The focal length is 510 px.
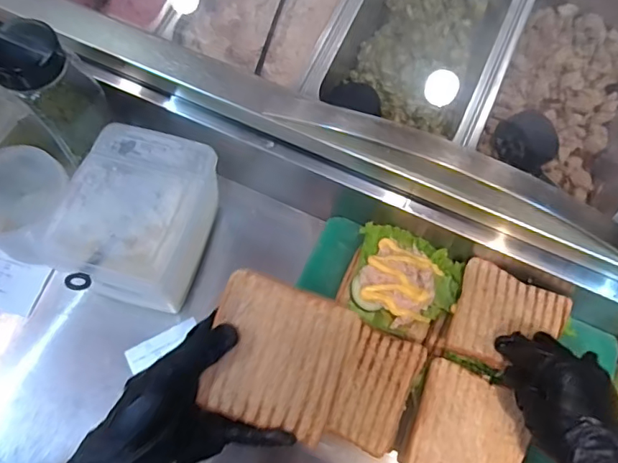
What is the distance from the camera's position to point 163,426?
325mm

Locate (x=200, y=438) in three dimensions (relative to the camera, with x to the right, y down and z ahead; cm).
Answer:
(-7.4, 14.2, 34.6)

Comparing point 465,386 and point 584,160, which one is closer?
point 465,386

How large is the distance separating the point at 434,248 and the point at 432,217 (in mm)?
33

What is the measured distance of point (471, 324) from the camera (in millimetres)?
469

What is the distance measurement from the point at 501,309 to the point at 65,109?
469mm

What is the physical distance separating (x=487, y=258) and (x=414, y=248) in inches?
2.87

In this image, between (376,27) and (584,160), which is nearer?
(584,160)

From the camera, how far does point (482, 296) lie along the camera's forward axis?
483 mm

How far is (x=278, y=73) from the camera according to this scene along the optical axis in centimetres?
58.3

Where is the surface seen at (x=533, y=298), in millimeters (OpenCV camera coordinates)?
(217, 65, 491)

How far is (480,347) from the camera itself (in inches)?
18.04

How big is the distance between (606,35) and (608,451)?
1.618ft

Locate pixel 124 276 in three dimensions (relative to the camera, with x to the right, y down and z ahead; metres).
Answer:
(-0.169, 0.041, 0.459)

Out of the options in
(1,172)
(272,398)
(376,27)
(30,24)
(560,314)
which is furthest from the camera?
(376,27)

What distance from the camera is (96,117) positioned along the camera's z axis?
51.3 cm

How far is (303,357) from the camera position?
364 millimetres

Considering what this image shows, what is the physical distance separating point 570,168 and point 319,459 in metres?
0.419

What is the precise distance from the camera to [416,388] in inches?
18.53

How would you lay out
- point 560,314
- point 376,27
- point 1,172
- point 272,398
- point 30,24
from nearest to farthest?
point 272,398 → point 30,24 → point 560,314 → point 1,172 → point 376,27

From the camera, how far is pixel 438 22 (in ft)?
2.132

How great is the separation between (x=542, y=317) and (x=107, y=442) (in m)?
0.389
